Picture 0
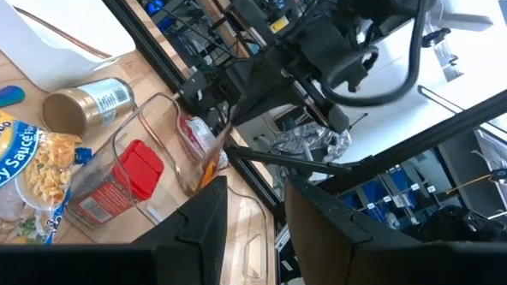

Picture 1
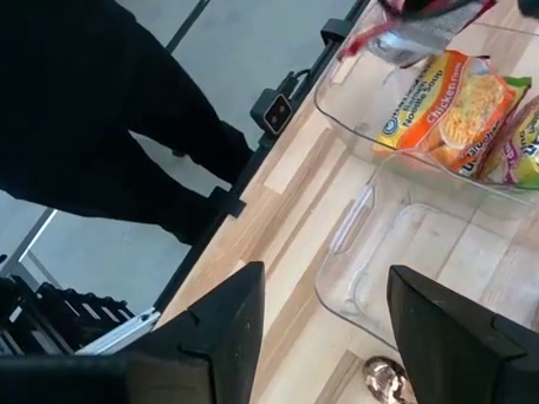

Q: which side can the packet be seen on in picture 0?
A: left
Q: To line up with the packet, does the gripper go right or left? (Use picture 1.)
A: right
